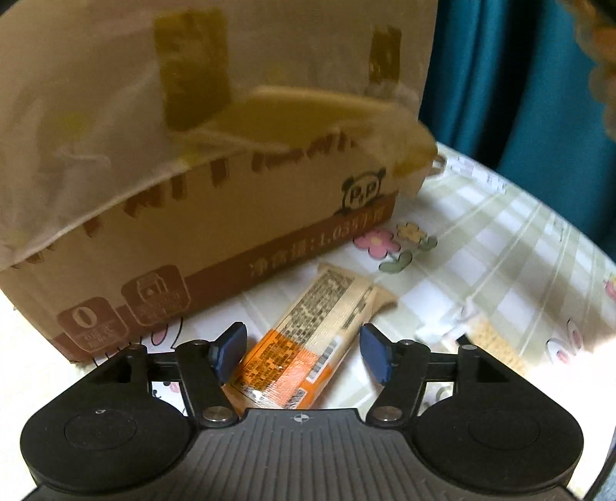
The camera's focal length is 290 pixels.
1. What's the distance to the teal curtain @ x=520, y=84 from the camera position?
35.0 centimeters.
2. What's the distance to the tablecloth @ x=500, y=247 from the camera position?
25.2 centimeters.
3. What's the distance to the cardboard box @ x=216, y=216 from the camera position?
14.0 centimeters.
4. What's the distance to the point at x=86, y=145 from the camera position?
7.7 centimeters.
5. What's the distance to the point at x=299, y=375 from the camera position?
12.2 centimeters.
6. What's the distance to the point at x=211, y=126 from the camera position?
10.5 centimeters.
